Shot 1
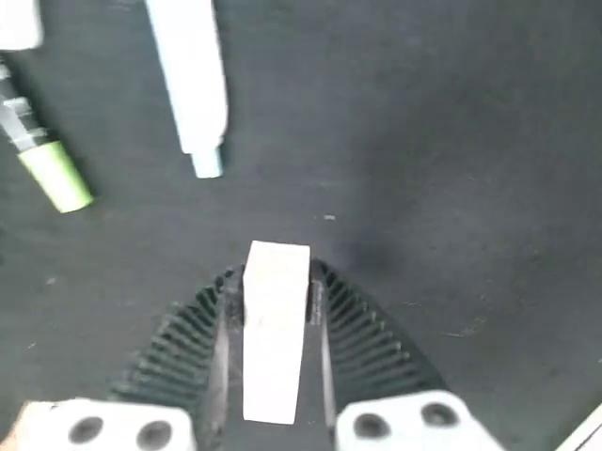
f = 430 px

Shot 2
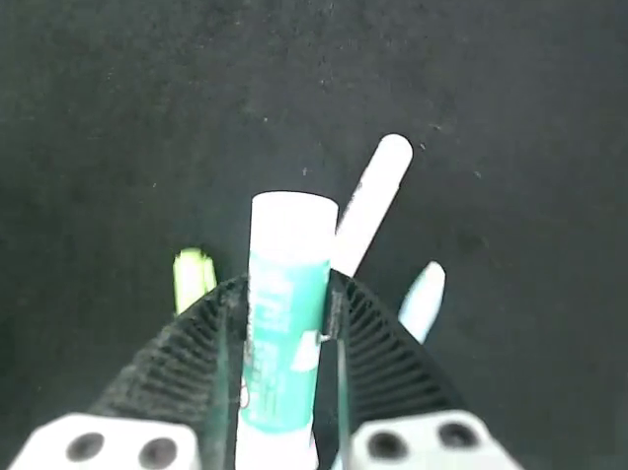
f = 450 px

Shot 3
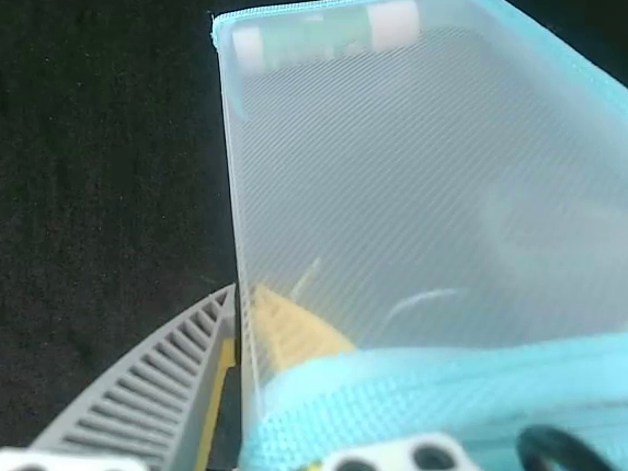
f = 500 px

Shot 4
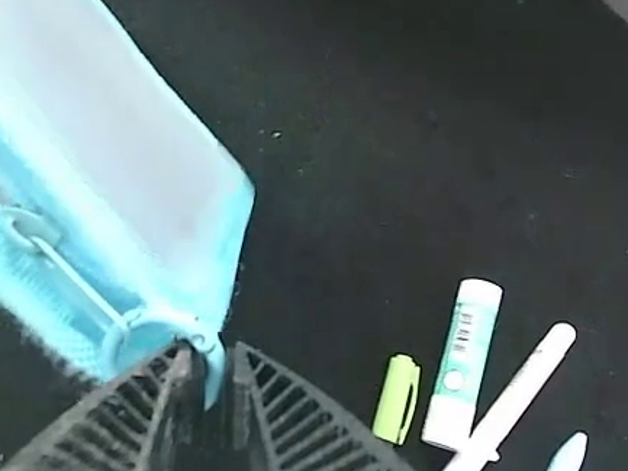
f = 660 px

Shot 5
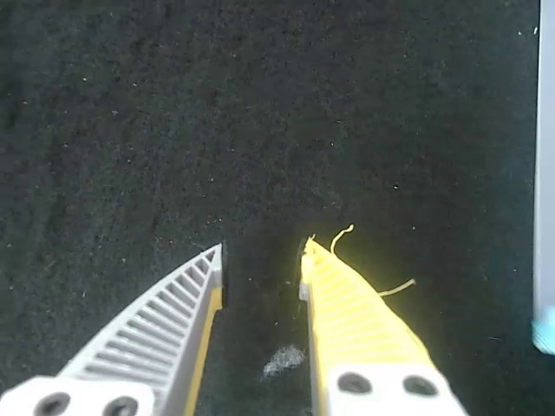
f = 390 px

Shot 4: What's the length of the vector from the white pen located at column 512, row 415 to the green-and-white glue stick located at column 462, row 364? Just about 3.4 centimeters.
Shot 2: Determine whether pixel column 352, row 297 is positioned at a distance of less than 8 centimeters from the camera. No
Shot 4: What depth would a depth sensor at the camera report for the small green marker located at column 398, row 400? 31.1 centimeters, roughly.
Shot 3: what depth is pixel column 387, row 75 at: Depth: 22.8 centimeters.
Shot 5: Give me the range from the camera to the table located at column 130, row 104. It's roughly 16.5 centimeters from the lens.
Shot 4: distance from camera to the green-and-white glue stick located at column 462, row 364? 31.9 centimeters from the camera.
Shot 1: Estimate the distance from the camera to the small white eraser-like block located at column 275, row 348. I'd say 12.7 centimeters.
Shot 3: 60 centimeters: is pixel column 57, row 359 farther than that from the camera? No
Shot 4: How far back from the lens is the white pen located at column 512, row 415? Roughly 32.1 centimeters from the viewpoint.
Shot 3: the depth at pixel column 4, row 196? The depth is 23.1 centimeters.
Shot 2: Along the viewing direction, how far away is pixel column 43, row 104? Looks like 16.1 centimeters.
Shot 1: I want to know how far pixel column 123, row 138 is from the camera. Close to 15.6 centimeters.
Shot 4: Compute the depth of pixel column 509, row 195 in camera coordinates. The camera is 35.5 centimeters from pixel column 509, row 195.
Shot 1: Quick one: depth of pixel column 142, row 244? The depth is 17.7 centimeters.
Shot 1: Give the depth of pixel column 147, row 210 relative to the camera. Pixel column 147, row 210 sits about 17.0 centimeters away.
